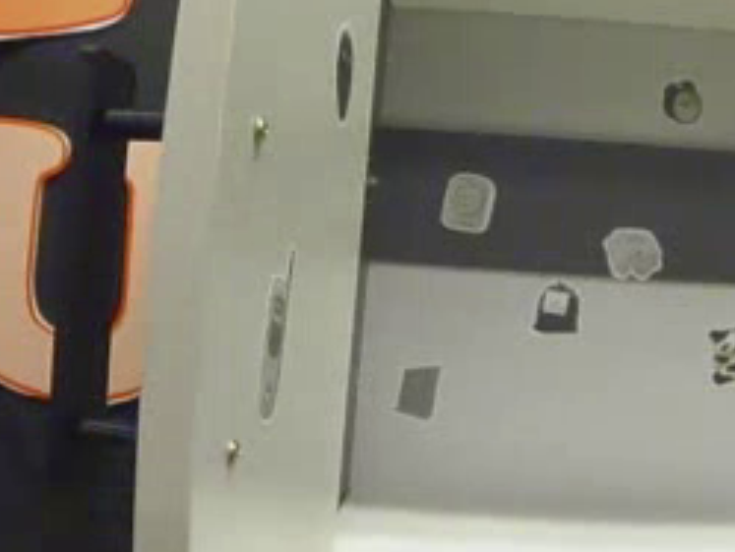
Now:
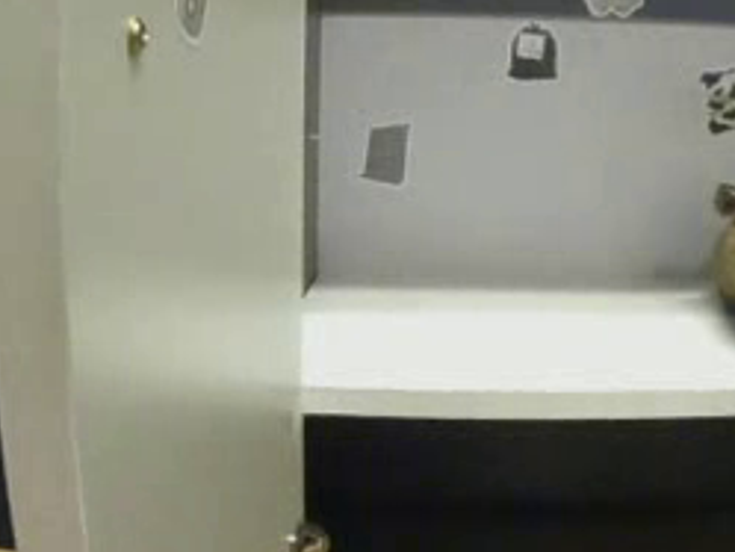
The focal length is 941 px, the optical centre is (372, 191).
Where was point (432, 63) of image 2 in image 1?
[465, 313]
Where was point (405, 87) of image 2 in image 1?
[440, 333]
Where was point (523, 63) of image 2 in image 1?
[548, 317]
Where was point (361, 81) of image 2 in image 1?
[401, 325]
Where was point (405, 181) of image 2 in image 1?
[434, 417]
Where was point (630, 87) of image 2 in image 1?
[644, 341]
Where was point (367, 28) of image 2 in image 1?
[409, 278]
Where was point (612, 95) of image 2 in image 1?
[627, 349]
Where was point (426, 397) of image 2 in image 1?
out of view
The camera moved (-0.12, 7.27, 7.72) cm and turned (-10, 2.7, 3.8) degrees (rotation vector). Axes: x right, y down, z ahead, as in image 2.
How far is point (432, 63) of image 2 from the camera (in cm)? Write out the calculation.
Same point in image 1: (465, 313)
Lens distortion: too large to triangulate
Depth by eye ≈ 66.5 cm
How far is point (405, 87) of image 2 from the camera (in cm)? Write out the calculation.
Same point in image 1: (440, 333)
Lens distortion: too large to triangulate
Depth by eye ≈ 66.8 cm
